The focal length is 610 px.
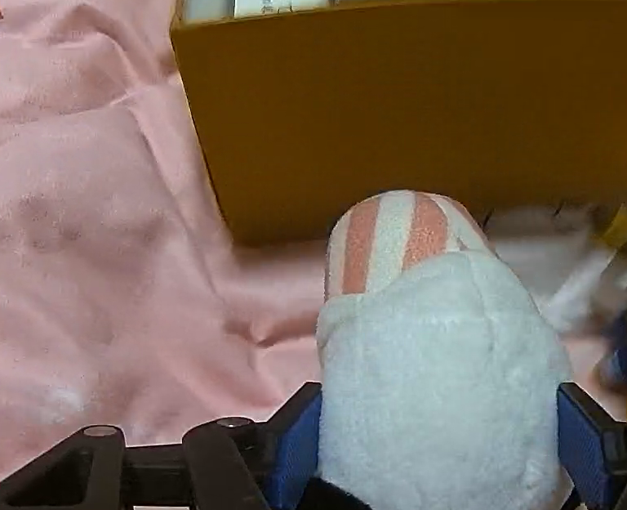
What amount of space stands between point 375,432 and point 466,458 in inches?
0.81

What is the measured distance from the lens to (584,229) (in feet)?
0.907

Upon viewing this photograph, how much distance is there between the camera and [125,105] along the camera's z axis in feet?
0.988

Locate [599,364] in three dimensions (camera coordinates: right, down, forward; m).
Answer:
(0.115, 0.046, 0.226)

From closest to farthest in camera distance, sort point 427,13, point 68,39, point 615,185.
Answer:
point 427,13 → point 615,185 → point 68,39

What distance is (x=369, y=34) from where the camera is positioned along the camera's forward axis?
7.37 inches

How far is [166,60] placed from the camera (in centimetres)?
32.2

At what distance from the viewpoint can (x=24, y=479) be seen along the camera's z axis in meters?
0.083

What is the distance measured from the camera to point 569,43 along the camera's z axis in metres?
0.191

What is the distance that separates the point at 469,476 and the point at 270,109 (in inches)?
5.57

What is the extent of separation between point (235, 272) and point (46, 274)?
90mm

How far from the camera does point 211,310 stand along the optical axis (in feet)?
0.783

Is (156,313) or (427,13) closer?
(427,13)

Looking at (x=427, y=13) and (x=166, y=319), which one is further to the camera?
(x=166, y=319)

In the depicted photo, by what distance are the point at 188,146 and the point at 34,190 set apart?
0.095 meters

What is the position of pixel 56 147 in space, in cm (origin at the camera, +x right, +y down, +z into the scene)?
(-11.0, -4.4, 23.9)

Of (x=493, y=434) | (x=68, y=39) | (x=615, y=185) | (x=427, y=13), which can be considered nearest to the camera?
(x=493, y=434)

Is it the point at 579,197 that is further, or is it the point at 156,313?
the point at 579,197

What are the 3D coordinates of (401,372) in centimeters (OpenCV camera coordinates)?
(1.9, 2.7, 13.5)

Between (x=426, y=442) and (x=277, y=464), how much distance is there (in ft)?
0.118

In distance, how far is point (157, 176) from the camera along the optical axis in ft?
0.861

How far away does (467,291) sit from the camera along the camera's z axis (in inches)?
5.69

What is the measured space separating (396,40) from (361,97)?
0.026 meters
